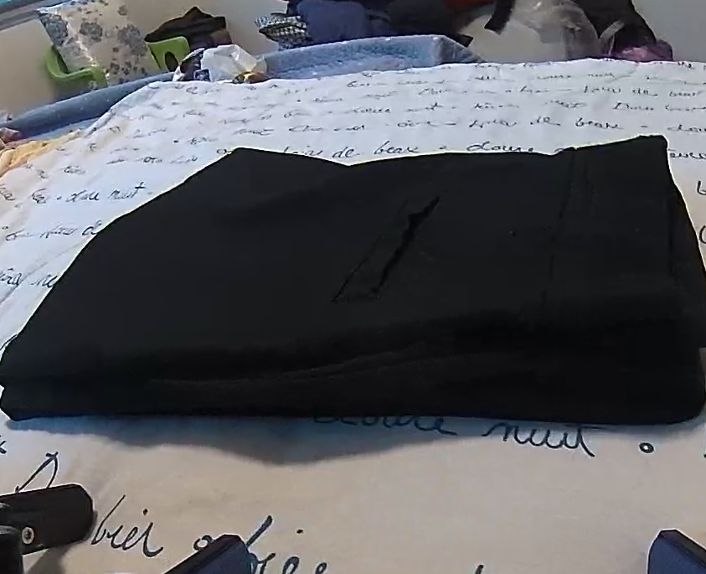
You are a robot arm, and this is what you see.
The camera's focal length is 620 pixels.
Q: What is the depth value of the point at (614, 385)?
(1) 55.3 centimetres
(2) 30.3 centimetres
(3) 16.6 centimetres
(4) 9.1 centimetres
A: (3)
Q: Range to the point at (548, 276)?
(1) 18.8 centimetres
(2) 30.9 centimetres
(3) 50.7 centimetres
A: (1)
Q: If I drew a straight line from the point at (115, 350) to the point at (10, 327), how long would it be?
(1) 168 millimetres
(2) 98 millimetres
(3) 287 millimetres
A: (1)
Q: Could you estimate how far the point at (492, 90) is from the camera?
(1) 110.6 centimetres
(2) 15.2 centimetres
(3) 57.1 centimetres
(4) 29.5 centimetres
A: (3)
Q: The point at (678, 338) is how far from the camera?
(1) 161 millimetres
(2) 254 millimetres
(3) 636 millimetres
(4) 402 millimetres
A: (1)
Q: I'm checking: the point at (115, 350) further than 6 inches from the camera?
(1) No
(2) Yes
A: (2)
